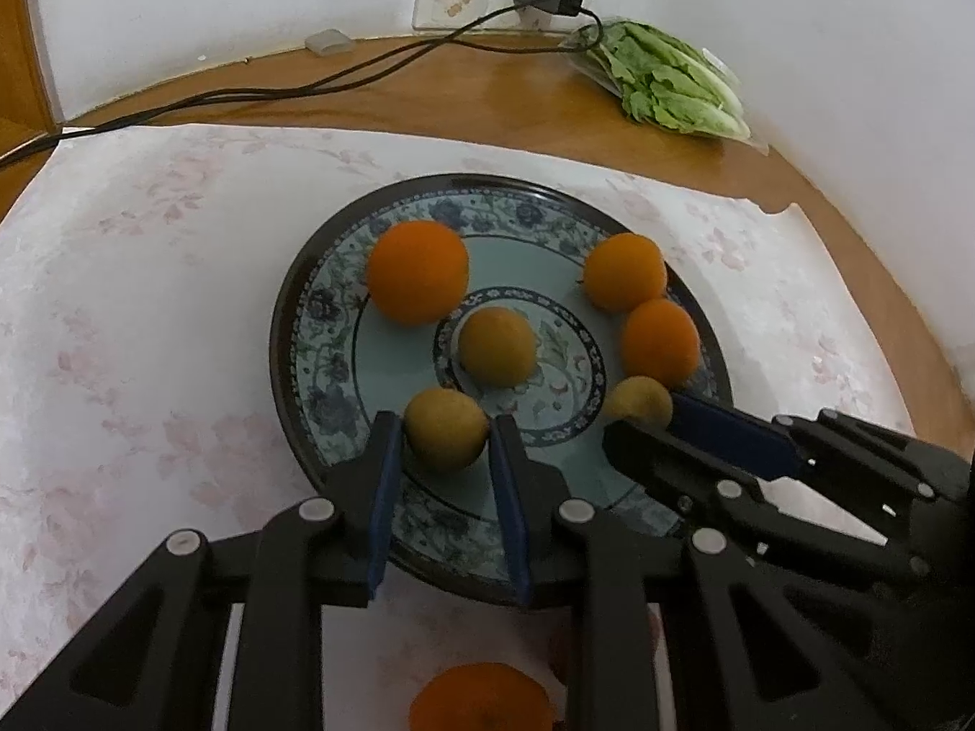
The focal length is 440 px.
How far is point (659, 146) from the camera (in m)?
0.330
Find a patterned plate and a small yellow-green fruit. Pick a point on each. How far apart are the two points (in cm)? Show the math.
Patterned plate: pixel (309, 325), depth ~ 14.2 cm
Small yellow-green fruit: pixel (446, 430), depth ~ 11.5 cm
Difference across the image ~ 5.3 cm
Depth difference = 14.2 - 11.5 = 2.7 cm
Straight-line distance = sqrt(difference across the image**2 + depth difference**2) = sqrt(5.3**2 + 2.7**2) = 5.9 cm
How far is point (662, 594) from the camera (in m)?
0.064
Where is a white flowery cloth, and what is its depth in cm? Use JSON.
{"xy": [65, 361], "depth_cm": 12.2}
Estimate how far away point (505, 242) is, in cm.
19.5
